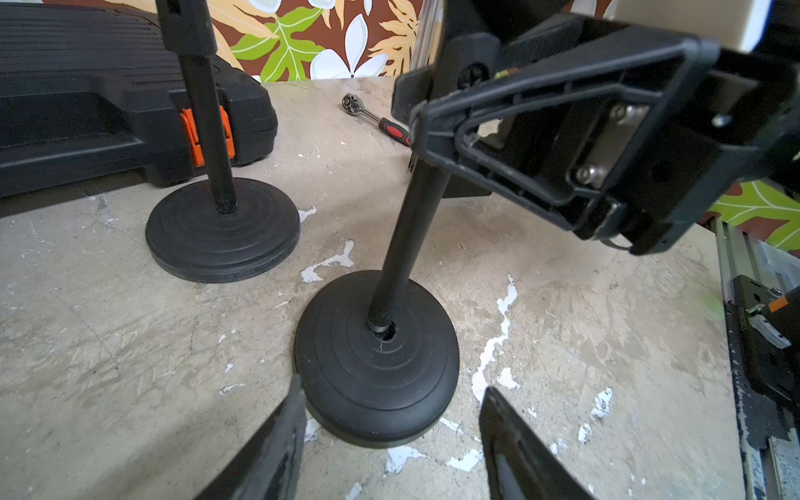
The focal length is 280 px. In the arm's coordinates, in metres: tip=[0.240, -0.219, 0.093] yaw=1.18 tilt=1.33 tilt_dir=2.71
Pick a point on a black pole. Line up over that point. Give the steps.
Black pole: at (420, 212)
Going straight down, the gripper lands at: (366, 473)
Gap right in the picture ≈ 0.005 m
Gap up in the picture ≈ 0.068 m
Picture right, in the arm's axes = (cos(yaw), sin(yaw)) = (cos(1.18), sin(1.18)) = (0.381, 0.925)
Picture up, in the arm's axes = (-sin(yaw), cos(yaw)) = (-0.925, 0.381)
Move = gap right × picture right + gap up × picture up = 0.005 × (0.381, 0.925) + 0.068 × (-0.925, 0.381) = (-0.061, 0.031) m
Goal = tip + move = (0.240, -0.219) + (-0.061, 0.031) = (0.179, -0.188) m
Length of the move = √((-0.061)² + 0.031²) = 0.068 m
Lined up already (within 0.02 m)? 0.068 ≥ 0.02, so no
